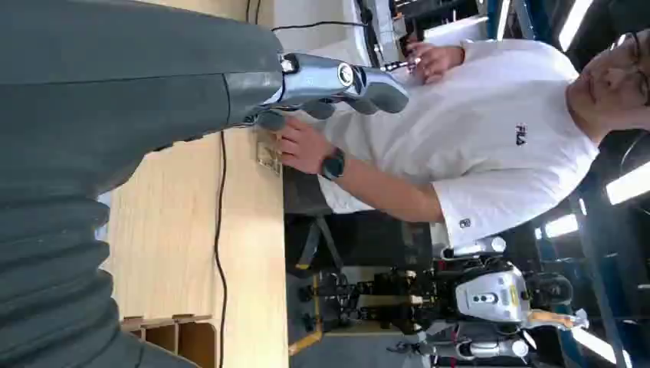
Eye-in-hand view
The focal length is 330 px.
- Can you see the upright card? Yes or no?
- No.
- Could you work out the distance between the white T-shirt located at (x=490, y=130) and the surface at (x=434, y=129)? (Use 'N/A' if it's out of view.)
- About 113 millimetres.
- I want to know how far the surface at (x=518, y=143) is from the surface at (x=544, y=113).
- About 84 millimetres.
